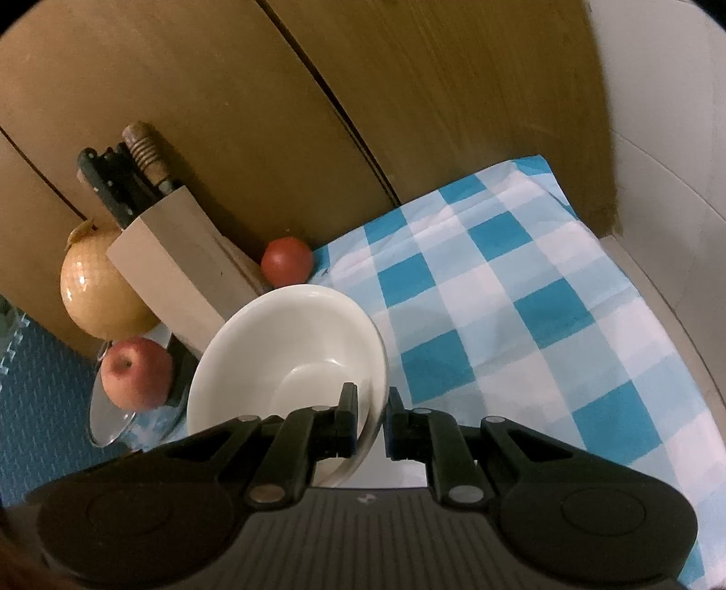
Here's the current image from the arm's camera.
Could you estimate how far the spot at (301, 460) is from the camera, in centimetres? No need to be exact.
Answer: 7 cm.
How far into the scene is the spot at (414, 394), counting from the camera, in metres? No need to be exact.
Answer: 0.28 m.
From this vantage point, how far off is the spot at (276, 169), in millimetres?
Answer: 383 mm.
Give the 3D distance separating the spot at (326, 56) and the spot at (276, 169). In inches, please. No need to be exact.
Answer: 6 in.
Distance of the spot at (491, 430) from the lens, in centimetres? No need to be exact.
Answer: 8 cm.
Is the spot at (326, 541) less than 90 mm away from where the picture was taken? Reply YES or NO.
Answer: YES.
